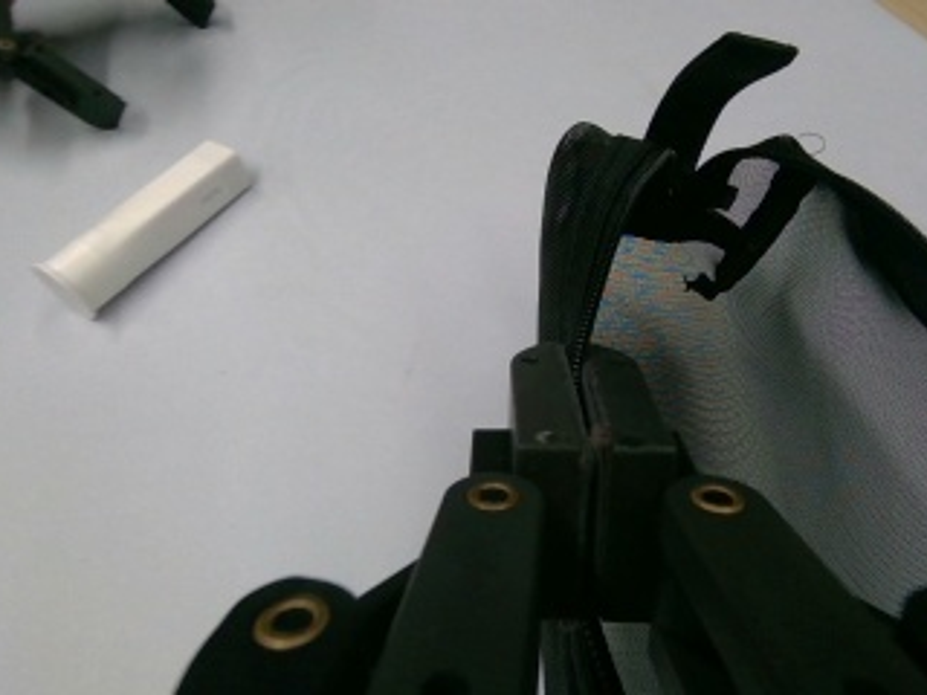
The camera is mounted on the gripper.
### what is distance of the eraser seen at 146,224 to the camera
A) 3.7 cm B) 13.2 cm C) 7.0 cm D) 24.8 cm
D) 24.8 cm

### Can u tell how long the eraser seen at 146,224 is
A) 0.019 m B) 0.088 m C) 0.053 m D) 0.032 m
B) 0.088 m

